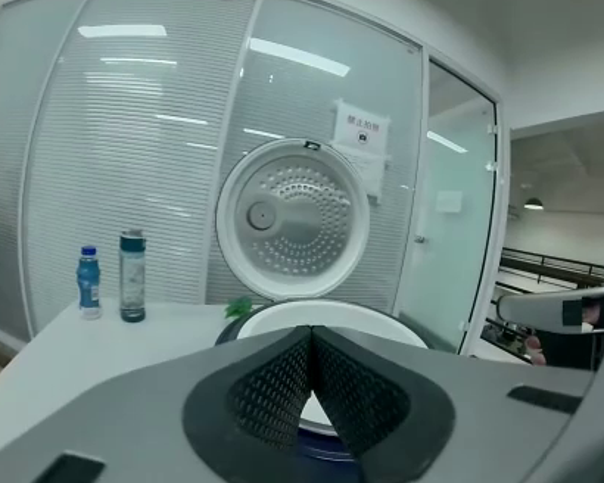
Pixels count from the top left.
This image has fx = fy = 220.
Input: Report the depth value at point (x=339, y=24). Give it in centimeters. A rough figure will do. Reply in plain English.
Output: Measured from the camera, point (x=339, y=24) is 93 centimetres away.
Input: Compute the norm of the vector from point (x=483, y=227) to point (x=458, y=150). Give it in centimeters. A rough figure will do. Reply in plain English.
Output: As the crow flies, point (x=483, y=227) to point (x=458, y=150) is 68 centimetres.
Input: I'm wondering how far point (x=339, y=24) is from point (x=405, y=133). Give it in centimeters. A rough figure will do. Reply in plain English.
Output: The straight-line distance between point (x=405, y=133) and point (x=339, y=24) is 77 centimetres.
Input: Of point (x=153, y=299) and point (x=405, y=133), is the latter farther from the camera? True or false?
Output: True
